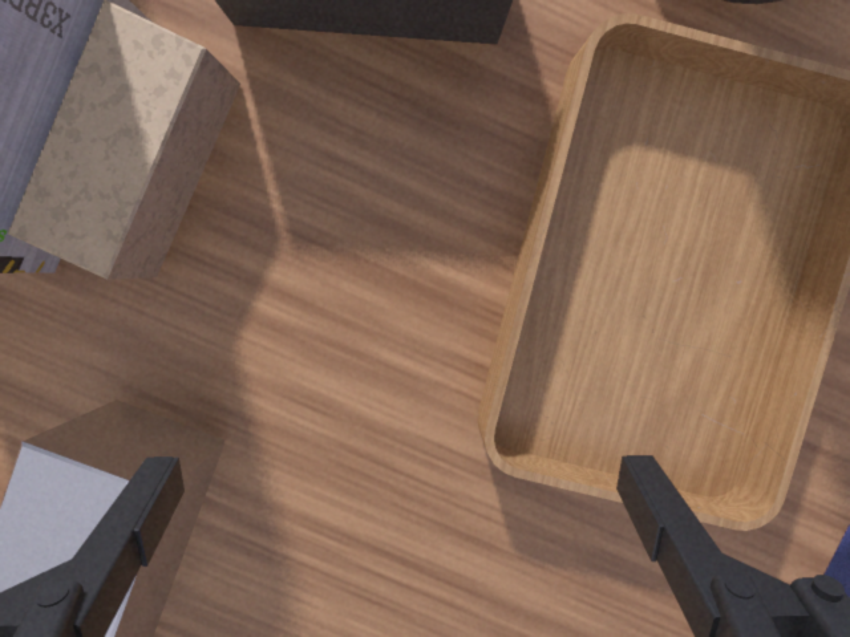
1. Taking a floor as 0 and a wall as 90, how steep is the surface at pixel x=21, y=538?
0°
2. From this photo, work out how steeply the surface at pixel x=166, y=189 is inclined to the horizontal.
90°
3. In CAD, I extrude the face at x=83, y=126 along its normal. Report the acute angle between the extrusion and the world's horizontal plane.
90°
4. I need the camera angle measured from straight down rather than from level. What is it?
5°
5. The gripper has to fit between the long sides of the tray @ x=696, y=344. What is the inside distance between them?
9.1 centimetres
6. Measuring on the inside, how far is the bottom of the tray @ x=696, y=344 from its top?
2.1 centimetres
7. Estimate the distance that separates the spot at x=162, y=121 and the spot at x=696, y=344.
18.0 centimetres
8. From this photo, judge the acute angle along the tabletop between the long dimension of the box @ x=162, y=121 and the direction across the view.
65°
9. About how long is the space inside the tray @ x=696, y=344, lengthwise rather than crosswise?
13.7 centimetres
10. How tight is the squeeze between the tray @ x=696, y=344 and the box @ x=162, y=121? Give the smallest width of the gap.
10.3 centimetres
